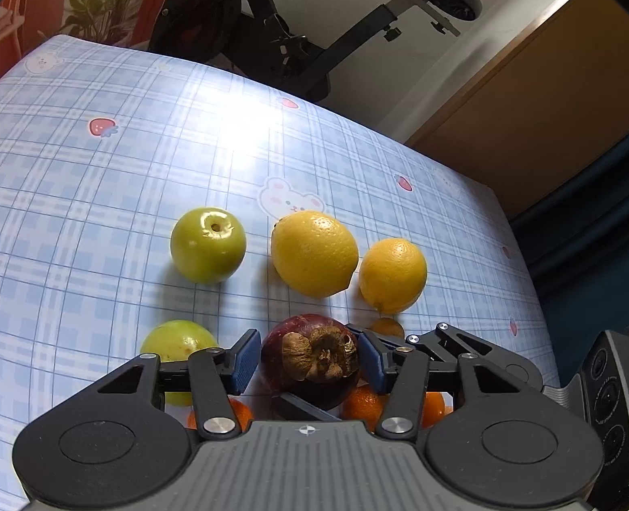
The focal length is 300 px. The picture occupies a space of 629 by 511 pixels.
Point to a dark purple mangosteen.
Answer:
[310,361]

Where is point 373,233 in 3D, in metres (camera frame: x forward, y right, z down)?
(0.296, 0.059, -0.022)

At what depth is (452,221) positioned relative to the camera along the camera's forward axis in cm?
40.1

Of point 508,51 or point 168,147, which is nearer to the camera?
point 168,147

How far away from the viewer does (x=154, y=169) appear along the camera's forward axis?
0.203m

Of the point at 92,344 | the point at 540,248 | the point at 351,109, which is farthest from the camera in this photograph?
the point at 351,109

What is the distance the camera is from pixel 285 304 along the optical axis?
209 millimetres

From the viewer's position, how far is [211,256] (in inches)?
6.24

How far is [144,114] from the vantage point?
221 mm

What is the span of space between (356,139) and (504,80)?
363 millimetres

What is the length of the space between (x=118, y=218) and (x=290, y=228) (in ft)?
0.389

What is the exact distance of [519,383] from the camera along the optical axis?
68mm

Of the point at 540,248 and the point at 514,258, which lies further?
the point at 540,248

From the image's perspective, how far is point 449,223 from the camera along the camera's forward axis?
39.4cm

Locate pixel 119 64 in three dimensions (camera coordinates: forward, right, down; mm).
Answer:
(234, -217, -216)

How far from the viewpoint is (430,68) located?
897 mm

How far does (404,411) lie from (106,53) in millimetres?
427

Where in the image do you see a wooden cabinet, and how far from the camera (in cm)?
(528, 113), 44.2 cm
